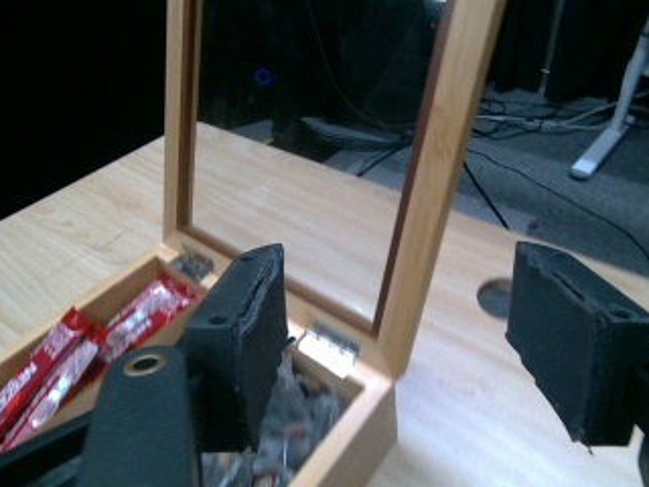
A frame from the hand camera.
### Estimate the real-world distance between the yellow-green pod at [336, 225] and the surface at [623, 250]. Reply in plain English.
I don't see any yellow-green pod in this image.

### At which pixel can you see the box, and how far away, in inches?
[359, 449], 9.6 in

